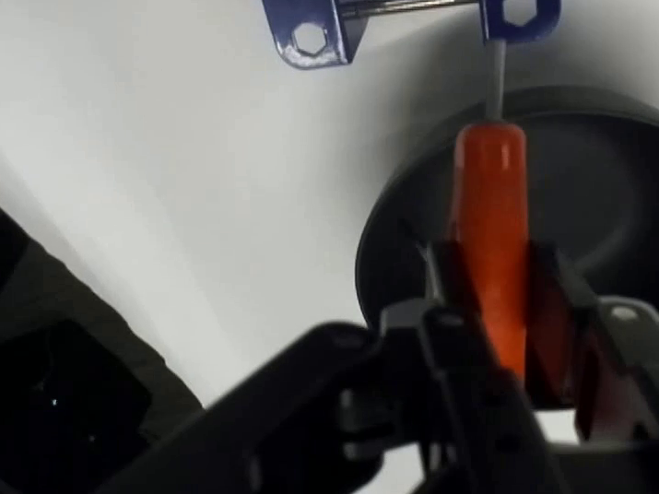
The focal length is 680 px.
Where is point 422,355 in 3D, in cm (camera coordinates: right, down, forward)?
(1.6, 1.9, 11.7)

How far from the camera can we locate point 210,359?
0.468 metres

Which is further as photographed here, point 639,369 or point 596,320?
point 596,320

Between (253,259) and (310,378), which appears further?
(253,259)

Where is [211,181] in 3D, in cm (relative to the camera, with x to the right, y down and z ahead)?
(-6.4, -3.6, 38.5)

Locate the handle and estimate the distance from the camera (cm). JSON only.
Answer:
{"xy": [494, 206], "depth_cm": 16.3}

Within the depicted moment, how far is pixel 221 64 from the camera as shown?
13.55 inches

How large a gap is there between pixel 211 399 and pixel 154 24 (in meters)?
0.263

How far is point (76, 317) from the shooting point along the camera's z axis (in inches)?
75.42

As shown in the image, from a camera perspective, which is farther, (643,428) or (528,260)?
(528,260)

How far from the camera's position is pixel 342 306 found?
413 millimetres

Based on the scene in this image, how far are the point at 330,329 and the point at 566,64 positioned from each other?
230mm

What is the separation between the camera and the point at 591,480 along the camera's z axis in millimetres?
84

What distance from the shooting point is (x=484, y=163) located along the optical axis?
16.5 cm

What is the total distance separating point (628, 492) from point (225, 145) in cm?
31.4

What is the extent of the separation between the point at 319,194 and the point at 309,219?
0.018 metres

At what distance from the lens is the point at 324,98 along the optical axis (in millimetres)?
340

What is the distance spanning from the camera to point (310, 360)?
0.113m
